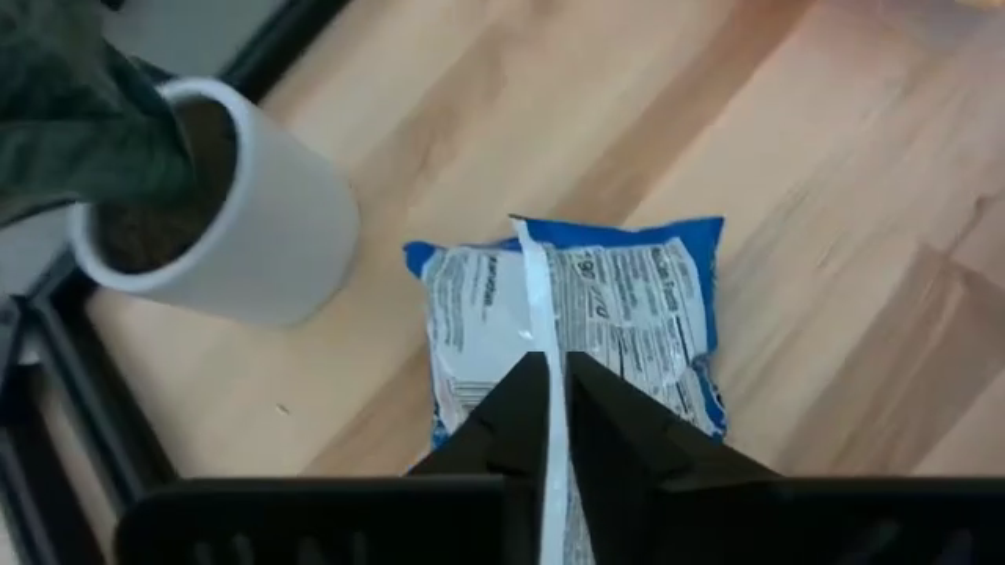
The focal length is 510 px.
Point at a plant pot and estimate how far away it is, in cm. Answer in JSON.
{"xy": [259, 272], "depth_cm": 22.1}
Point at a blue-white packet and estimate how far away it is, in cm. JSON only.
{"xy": [633, 275], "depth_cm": 19.5}
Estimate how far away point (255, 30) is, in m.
0.31
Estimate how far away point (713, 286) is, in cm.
19.3
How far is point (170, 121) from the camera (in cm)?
20.6
